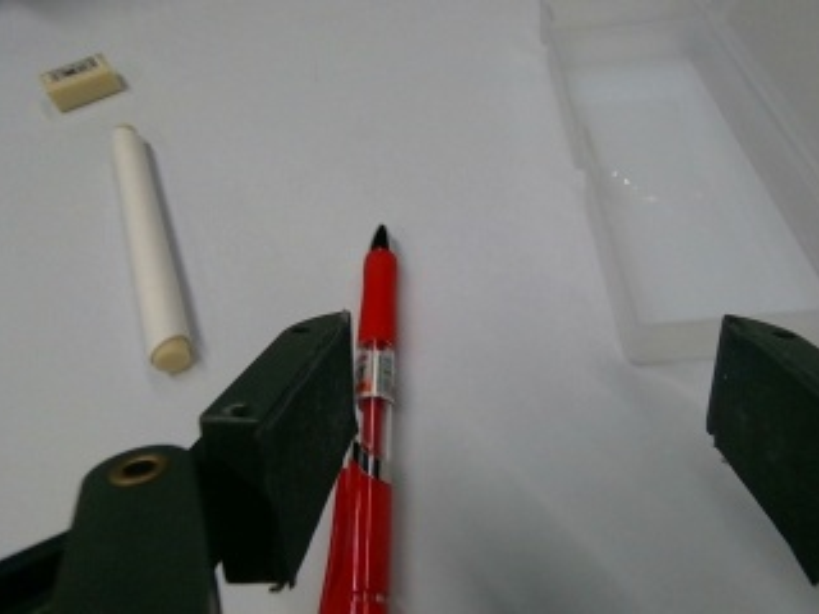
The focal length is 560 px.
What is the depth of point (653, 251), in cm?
19.0
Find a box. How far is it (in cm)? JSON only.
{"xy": [792, 129], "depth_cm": 22.5}
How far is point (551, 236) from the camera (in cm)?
19.9
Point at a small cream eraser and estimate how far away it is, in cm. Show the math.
Location: (78, 83)
Opposite edges: (73, 61), (89, 102)
Apparent size = √((89 − 73)² + (102 − 61)²) = 44 px
Physical size ≈ 2.3 cm
Distance = focal length × physical size / apparent size = 560 × 2.3 / 44 = 29.3 cm
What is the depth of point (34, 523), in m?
0.15
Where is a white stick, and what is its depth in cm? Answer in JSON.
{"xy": [165, 321], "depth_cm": 17.8}
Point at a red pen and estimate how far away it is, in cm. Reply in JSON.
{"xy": [359, 551], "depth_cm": 12.9}
